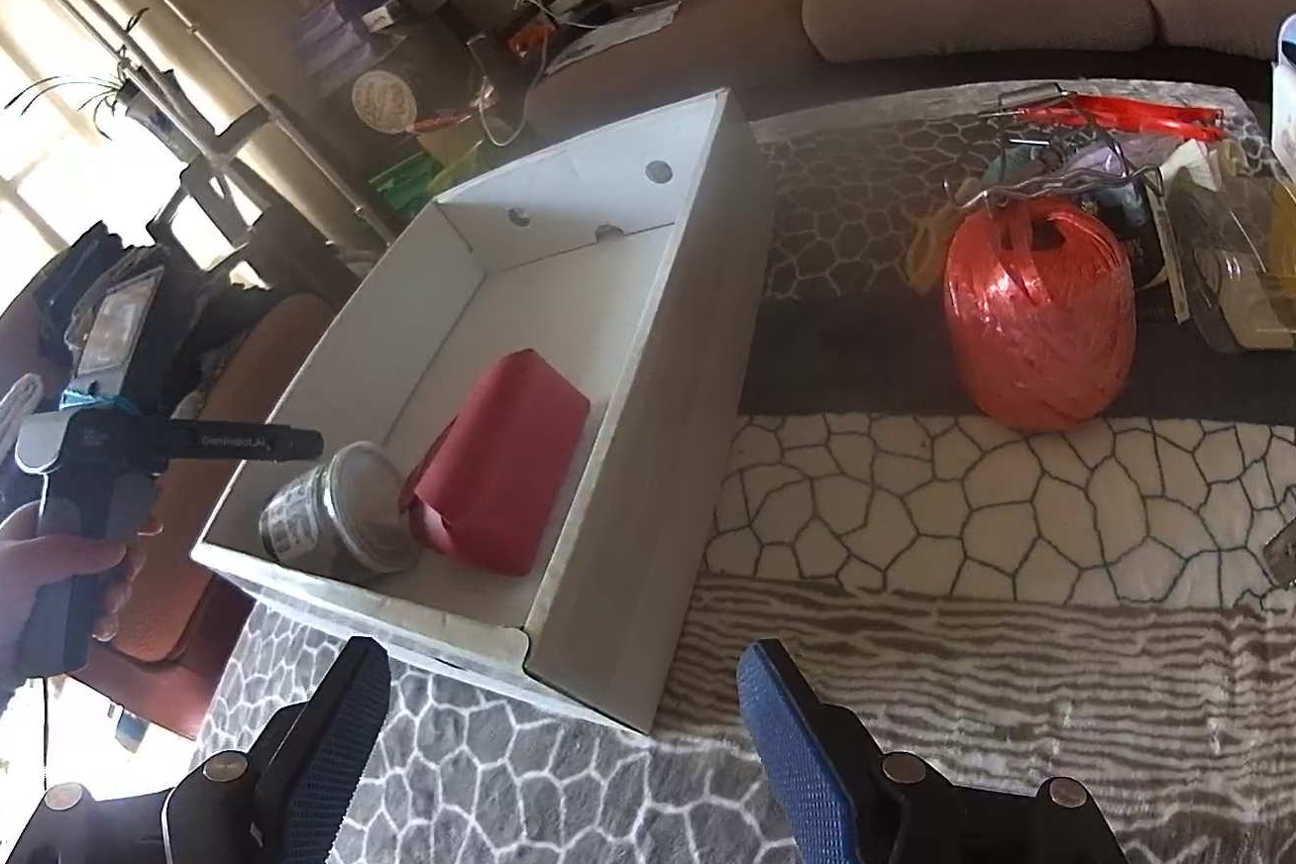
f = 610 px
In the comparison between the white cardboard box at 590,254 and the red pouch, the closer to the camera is the red pouch.
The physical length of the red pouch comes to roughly 4.9 in.
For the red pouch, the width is 2.9 in.
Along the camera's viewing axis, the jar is 13.6 in out.
